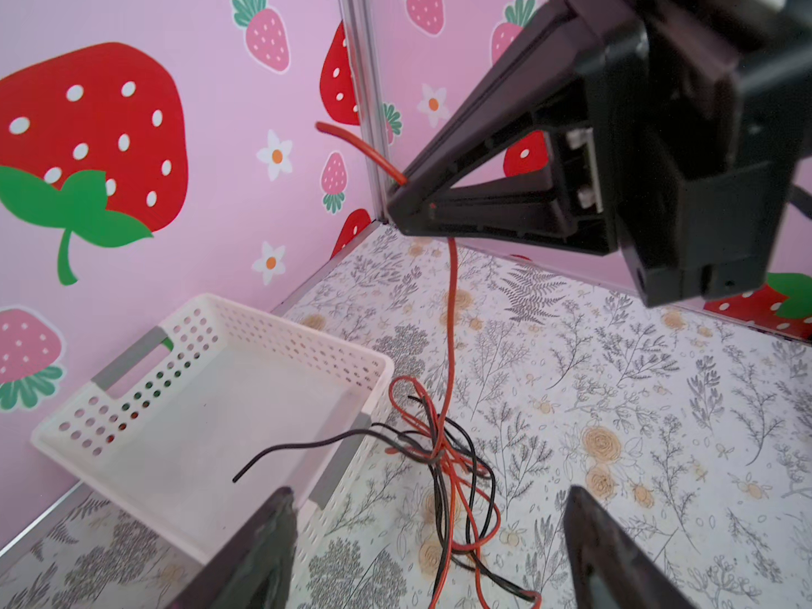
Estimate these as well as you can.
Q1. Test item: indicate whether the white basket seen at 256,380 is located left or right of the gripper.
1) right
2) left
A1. 2)

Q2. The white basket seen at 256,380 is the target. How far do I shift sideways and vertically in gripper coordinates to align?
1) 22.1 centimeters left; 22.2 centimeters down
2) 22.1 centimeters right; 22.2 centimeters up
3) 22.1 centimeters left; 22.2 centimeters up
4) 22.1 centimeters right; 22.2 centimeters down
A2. 1)

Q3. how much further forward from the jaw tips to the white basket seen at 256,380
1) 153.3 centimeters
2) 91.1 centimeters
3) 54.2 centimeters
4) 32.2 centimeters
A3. 4)

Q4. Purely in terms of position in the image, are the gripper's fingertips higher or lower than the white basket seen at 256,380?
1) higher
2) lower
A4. 2)

